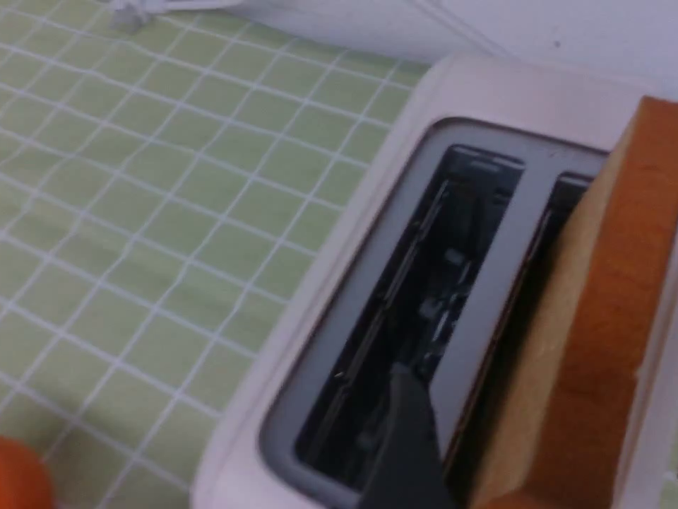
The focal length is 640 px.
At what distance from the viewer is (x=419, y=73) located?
20.11 inches

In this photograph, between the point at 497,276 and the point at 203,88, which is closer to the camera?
the point at 497,276

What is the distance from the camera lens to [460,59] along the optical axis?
0.285 meters

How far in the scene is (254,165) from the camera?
1.567ft

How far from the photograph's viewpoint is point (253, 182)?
1.535 feet

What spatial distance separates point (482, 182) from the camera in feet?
0.836

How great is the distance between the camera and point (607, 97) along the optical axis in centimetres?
26.1

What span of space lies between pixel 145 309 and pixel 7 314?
0.098 metres

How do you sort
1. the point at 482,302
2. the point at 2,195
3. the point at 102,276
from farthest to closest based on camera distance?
the point at 2,195 → the point at 102,276 → the point at 482,302

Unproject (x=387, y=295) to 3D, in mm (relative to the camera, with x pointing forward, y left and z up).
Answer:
(234, -18, -15)

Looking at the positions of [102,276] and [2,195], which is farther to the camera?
[2,195]

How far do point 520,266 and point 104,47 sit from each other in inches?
19.15

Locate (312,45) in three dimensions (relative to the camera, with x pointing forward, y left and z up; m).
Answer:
(0.544, 0.023, 0.176)

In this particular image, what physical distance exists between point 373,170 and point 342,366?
83mm

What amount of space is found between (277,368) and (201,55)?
1.364 feet

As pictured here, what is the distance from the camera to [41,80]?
1.853 feet

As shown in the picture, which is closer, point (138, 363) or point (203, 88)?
point (138, 363)

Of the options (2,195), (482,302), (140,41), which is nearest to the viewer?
(482,302)

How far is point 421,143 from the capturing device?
0.853 ft

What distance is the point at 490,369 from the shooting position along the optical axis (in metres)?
0.211

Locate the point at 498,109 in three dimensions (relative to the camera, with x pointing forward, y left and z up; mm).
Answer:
(264, -64, 58)

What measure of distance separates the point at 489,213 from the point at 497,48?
10.60 inches

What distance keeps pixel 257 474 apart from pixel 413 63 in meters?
0.405
